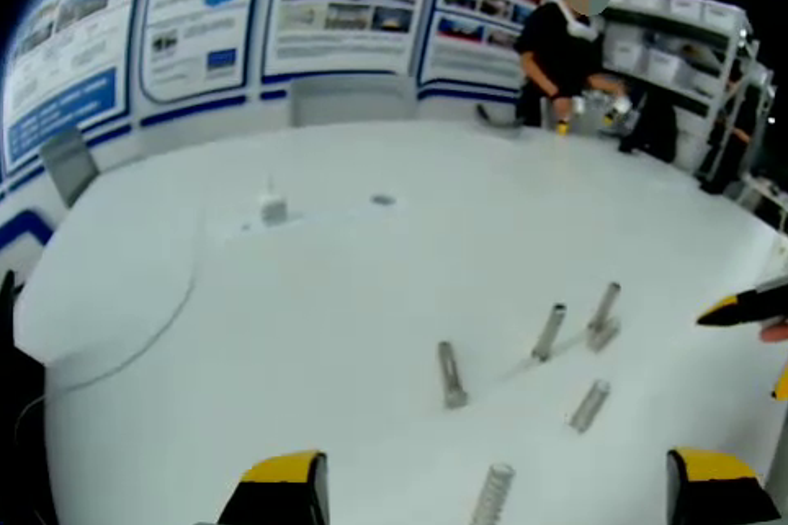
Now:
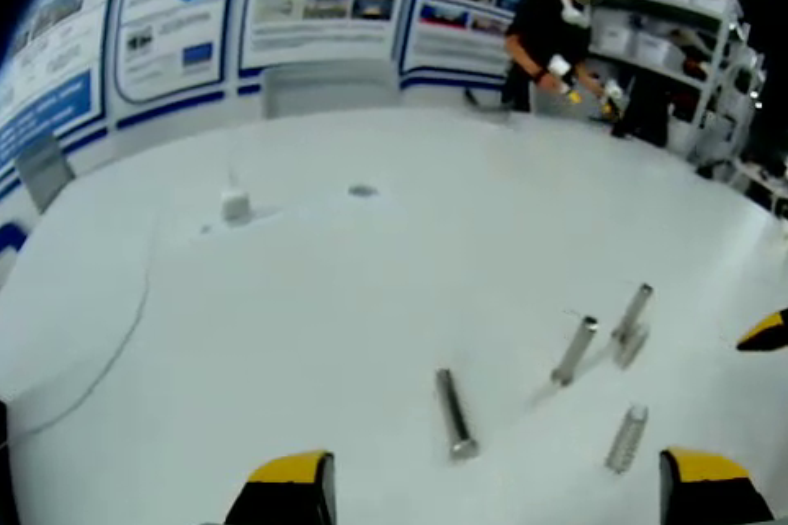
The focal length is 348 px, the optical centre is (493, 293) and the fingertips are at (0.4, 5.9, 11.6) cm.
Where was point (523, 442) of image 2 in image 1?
[504, 400]
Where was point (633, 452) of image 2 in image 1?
[594, 416]
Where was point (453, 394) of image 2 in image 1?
[451, 360]
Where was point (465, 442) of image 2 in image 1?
[457, 393]
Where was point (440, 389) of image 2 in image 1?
[441, 355]
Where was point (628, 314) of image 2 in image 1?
[601, 309]
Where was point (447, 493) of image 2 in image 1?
[440, 432]
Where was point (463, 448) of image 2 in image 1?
[455, 398]
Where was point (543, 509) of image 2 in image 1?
[515, 452]
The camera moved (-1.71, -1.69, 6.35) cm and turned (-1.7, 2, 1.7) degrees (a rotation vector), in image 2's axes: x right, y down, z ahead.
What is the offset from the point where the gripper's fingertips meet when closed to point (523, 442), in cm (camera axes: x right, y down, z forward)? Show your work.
Same point in image 1: (504, 400)
Lens distortion: too large to triangulate
Depth by eye ≈ 19.9 cm
Right of the camera ≈ 1.9 cm
Down from the camera ≈ 9.1 cm
Offset = (right, down, depth) − fingertips = (1.9, 9.1, 19.9) − (0.4, 5.9, 11.6) = (1.5, 3.2, 8.3) cm
Between the fingers? no
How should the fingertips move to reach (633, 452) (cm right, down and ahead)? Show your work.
Same point in image 1: (594, 416)
Lens distortion: too large to triangulate
Depth by eye ≈ 19.7 cm
Right of the camera ≈ 9.2 cm
Down from the camera ≈ 10.3 cm
Offset = (right, down, depth) − fingertips = (9.2, 10.3, 19.7) − (0.4, 5.9, 11.6) = (8.8, 4.4, 8.1) cm
Between the fingers? no
